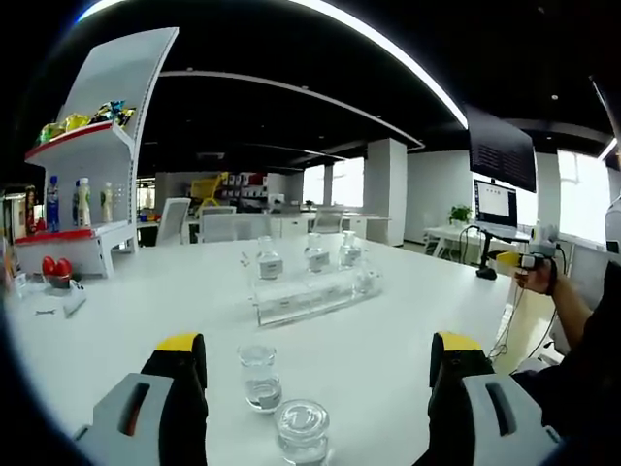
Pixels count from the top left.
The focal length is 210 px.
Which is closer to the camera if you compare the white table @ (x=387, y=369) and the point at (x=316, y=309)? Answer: white table @ (x=387, y=369)
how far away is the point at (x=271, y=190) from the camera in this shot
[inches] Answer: 244.8
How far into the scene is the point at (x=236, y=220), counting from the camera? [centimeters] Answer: 119.1
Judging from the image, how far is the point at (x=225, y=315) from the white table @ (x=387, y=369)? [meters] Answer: 0.327
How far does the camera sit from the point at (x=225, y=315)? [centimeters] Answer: 37.9
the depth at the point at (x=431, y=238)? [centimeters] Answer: 242.9
